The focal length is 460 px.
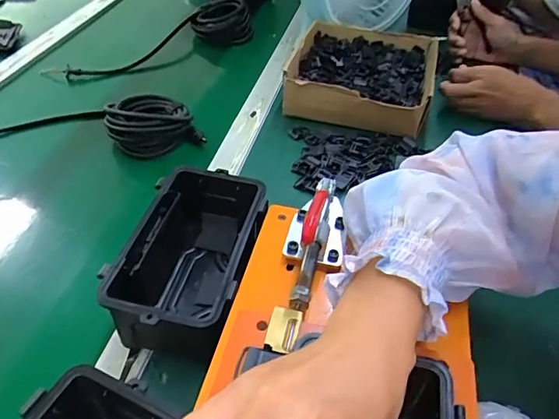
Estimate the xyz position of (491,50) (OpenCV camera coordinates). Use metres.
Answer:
(0.370, -0.278, 0.804)

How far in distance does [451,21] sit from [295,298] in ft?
2.23

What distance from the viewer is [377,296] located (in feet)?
0.93

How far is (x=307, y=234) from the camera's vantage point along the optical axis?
299mm

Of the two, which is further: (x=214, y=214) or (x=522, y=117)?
(x=522, y=117)

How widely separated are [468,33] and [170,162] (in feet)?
1.81

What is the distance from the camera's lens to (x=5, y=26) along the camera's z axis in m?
0.87

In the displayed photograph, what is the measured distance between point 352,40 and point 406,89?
158 mm

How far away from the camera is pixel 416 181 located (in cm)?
33.6

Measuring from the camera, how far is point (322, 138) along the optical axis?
25.01 inches

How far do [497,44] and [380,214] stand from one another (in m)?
0.61

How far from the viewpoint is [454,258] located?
317mm

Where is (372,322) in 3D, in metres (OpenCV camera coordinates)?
(0.055, 0.066, 0.270)

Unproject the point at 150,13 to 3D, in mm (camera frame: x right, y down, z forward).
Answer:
(-393, -598, 1408)

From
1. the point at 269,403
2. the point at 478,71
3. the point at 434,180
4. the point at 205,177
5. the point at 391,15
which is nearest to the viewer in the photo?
the point at 269,403

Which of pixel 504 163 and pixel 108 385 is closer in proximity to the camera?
pixel 108 385

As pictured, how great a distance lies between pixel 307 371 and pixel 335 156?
0.42 meters

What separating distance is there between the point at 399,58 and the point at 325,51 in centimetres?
12.4

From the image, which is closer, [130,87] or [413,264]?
[413,264]

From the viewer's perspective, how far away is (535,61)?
80.7cm

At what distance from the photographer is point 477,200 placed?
0.33 metres

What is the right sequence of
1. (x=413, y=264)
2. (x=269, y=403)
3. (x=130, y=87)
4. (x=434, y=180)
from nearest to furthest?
(x=269, y=403) → (x=413, y=264) → (x=434, y=180) → (x=130, y=87)

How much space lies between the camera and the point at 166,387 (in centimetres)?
39.4
